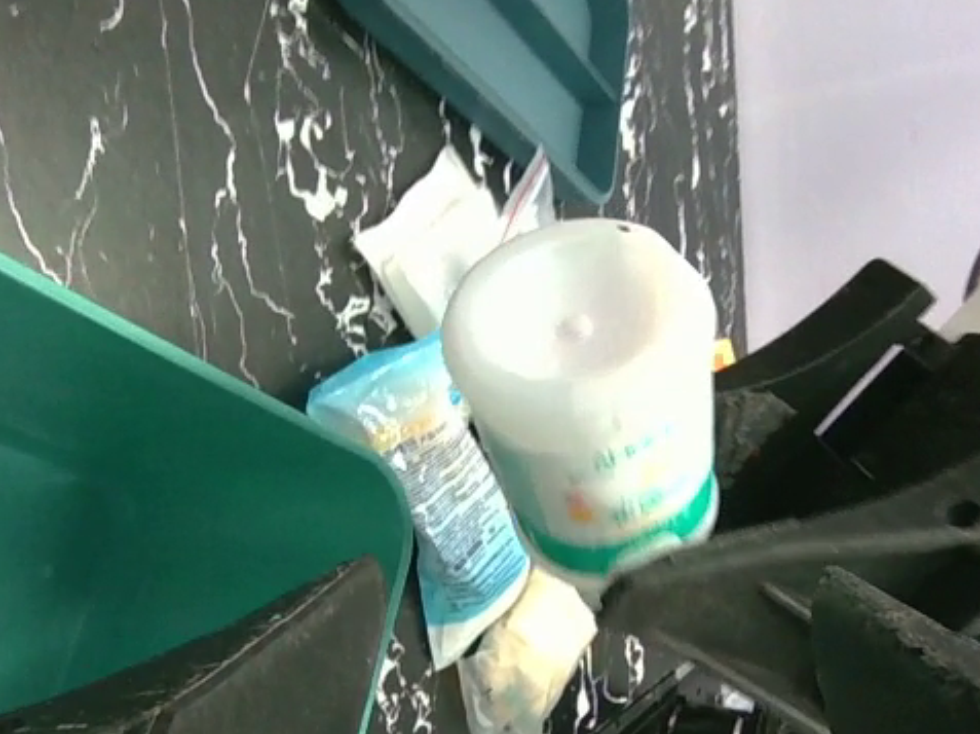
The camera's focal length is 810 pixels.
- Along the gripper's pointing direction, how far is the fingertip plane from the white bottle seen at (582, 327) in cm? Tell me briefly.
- Around 2.0 cm forward.
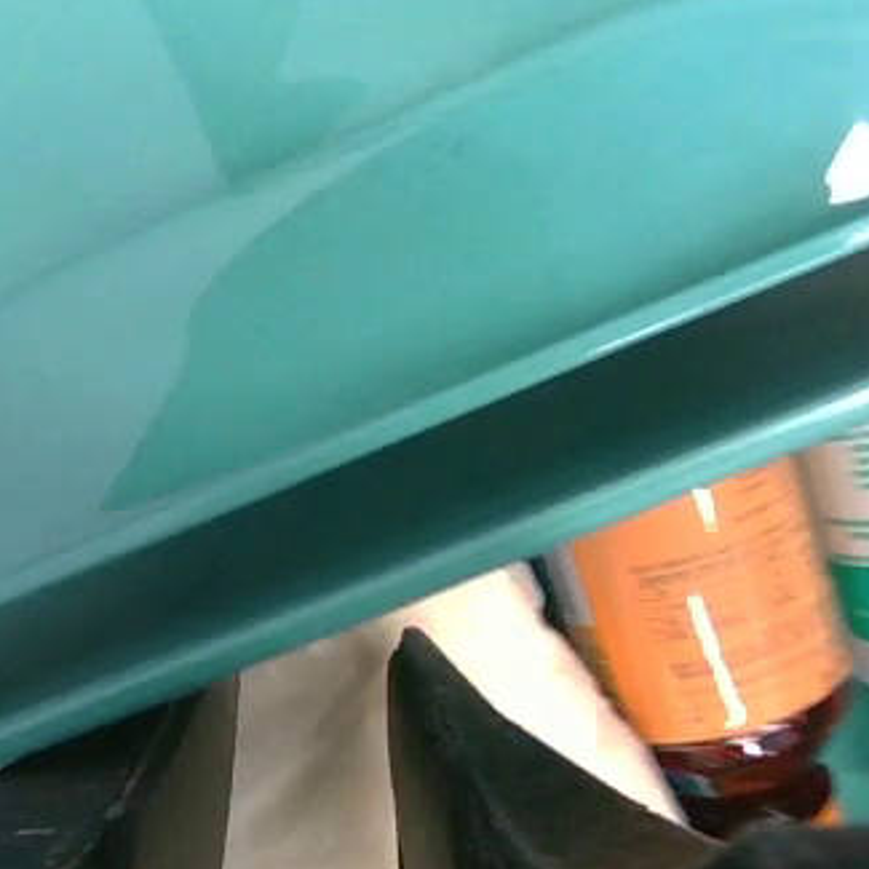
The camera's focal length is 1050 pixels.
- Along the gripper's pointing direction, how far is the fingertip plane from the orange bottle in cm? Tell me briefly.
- Around 1.1 cm forward.
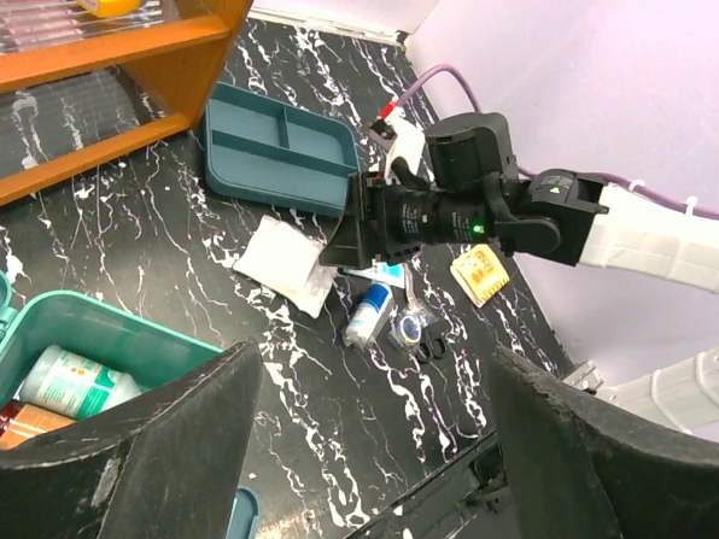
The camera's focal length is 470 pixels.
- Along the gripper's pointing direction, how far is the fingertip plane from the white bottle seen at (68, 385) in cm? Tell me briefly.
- Around 8.7 cm forward.
